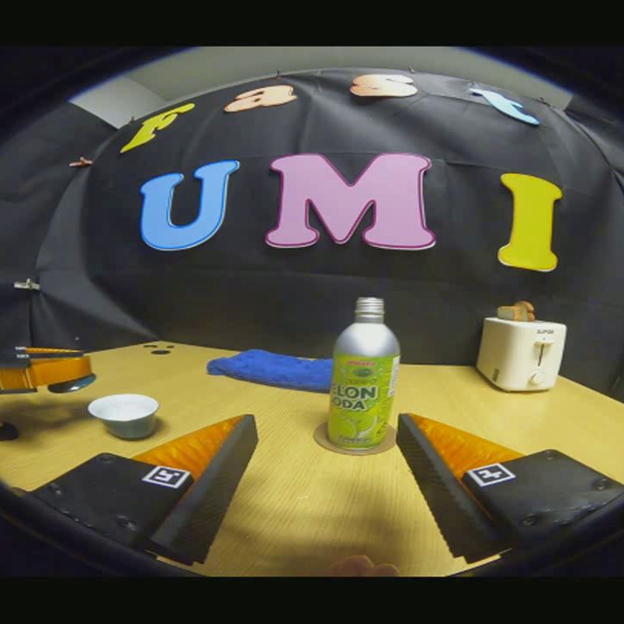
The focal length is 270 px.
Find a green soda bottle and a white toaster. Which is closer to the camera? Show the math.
Green soda bottle: pixel (365, 381), depth ≈ 26.0 cm
White toaster: pixel (522, 351), depth ≈ 42.1 cm
Compare the depths: 26.0 < 42.1
Closer to the camera: green soda bottle
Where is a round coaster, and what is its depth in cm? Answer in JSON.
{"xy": [324, 444], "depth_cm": 28.6}
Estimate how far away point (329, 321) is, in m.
0.640
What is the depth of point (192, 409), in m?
0.362
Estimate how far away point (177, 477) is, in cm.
7.5
